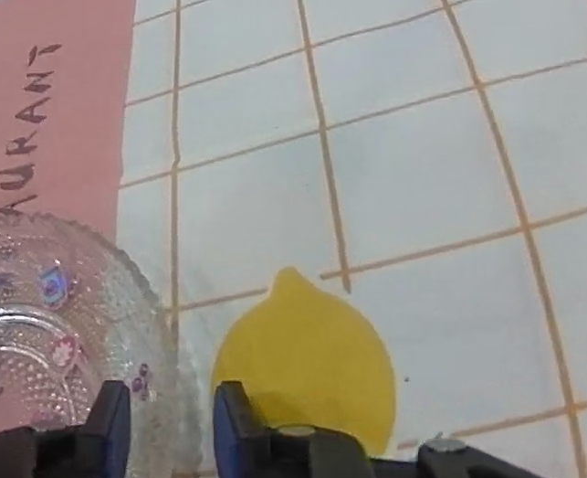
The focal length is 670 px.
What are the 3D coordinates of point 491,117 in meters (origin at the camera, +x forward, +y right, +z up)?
(0.196, 0.060, 0.035)

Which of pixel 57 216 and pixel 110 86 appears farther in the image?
pixel 110 86

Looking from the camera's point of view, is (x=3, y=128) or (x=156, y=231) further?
(x=3, y=128)

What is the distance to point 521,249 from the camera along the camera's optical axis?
0.568 ft

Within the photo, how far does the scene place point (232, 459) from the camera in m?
0.101

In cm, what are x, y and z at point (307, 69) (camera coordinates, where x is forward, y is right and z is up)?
(22.9, 0.6, 5.7)

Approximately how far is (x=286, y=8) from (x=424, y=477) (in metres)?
0.202

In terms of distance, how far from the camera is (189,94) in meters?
0.242

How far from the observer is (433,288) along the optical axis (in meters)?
0.176

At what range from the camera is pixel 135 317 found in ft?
0.633

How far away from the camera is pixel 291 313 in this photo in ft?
0.606

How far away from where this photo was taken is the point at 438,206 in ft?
0.616

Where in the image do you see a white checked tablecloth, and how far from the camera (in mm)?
[459, 78], 207 mm

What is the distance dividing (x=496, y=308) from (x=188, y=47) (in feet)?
0.512

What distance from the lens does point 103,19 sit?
11.29 inches

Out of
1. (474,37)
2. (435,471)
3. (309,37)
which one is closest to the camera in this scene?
(435,471)

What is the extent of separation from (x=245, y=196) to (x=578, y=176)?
10.0 centimetres

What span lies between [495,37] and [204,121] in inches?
4.05
